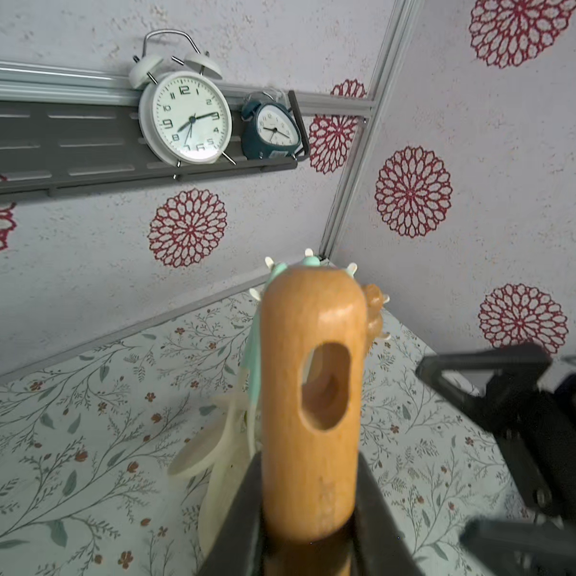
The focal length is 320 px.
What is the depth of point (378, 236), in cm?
90.6
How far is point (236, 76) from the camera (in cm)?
51.4
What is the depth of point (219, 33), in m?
0.461
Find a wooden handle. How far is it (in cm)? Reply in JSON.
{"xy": [304, 469], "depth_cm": 5.9}
